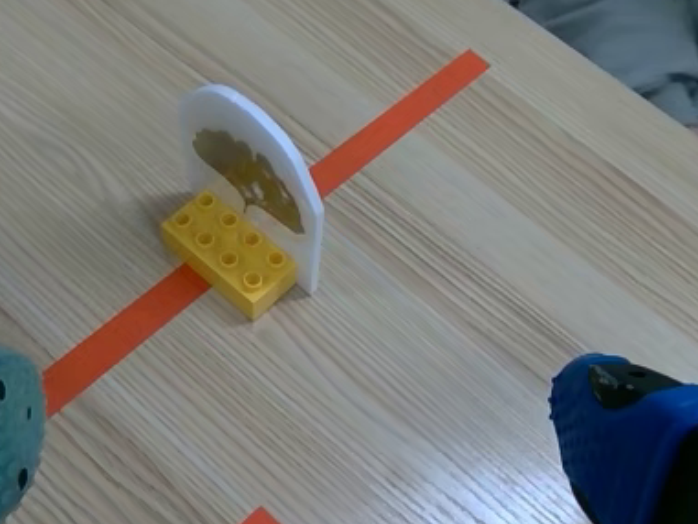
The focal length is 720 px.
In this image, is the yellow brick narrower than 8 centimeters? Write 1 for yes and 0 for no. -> 1
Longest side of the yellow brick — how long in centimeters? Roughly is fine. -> About 7 centimeters.
